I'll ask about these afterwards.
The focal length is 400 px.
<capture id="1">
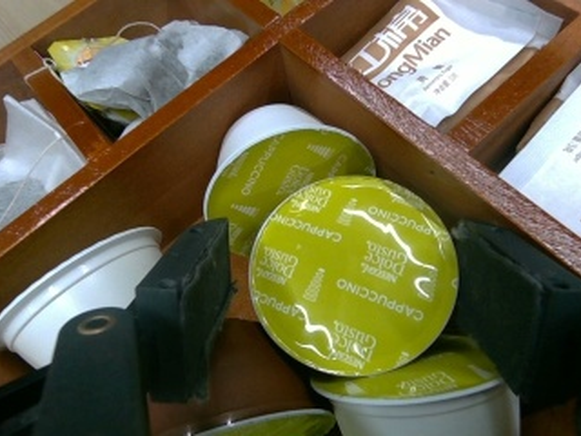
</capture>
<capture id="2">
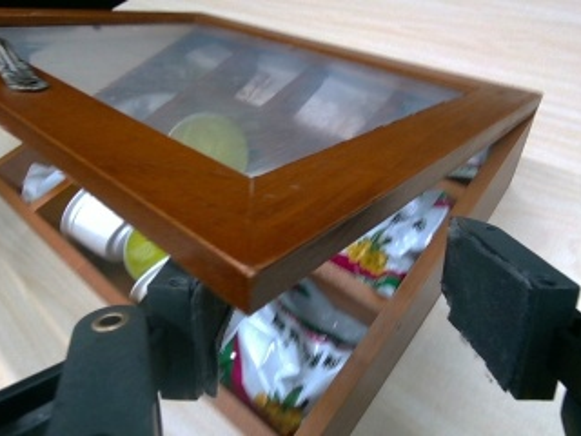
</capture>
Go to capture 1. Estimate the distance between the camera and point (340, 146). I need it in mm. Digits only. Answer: 110
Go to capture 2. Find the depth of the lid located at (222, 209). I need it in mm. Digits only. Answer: 71
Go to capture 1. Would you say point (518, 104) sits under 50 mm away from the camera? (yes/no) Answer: No
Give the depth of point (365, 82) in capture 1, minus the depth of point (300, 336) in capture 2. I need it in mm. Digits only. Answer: -50
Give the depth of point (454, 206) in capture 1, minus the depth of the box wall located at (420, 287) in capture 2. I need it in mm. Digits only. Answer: -46
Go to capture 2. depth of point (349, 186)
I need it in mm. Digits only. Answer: 83
